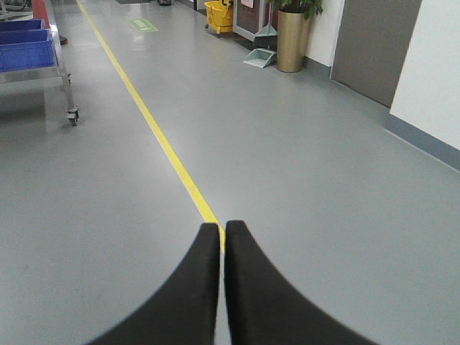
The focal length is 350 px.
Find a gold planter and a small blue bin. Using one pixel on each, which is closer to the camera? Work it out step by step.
Gold planter: at (292, 25), depth: about 308.3 cm
Small blue bin: at (24, 49), depth: about 209.0 cm
Comparison: 209.0 < 308.3
Closer to the camera: small blue bin
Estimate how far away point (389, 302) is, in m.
1.262
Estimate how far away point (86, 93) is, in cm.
281.6
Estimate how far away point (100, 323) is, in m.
1.173
